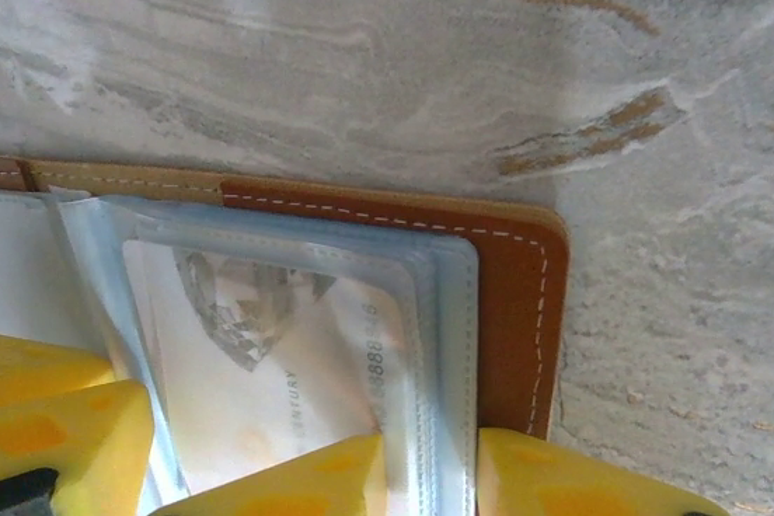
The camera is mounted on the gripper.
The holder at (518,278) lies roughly 0.036 meters from the fingertips.
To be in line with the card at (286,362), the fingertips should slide 0.025 meters to the left.
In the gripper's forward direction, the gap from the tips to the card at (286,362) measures 0.007 meters.
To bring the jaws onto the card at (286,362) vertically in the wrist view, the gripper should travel 0.015 meters up.
